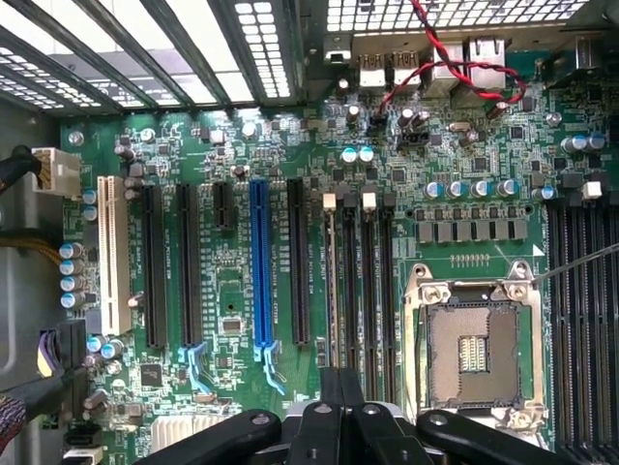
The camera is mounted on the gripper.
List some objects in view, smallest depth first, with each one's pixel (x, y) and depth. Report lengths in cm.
1. white power connector: [63, 169], 19.9 cm
2. white expansion slot: [113, 229], 20.3 cm
3. blue cylindrical capacitor: [574, 144], 20.4 cm
4. blue expansion slot: [265, 345], 20.6 cm
5. blue cylindrical capacitor: [433, 190], 20.6 cm
6. black memory slot: [611, 215], 20.8 cm
7. black expansion slot: [296, 208], 20.8 cm
8. black expansion slot: [585, 299], 20.9 cm
9. black expansion slot: [224, 212], 20.9 cm
10. black memory slot: [563, 390], 21.0 cm
11. blue cylindrical capacitor: [113, 349], 21.0 cm
12. black expansion slot: [187, 196], 21.0 cm
13. black memory slot: [386, 221], 21.0 cm
14. blue cylindrical capacitor: [94, 343], 21.0 cm
15. black expansion slot: [154, 264], 21.1 cm
16. green motherboard: [269, 249], 21.2 cm
17. black memory slot: [368, 224], 21.2 cm
18. black memory slot: [349, 242], 21.3 cm

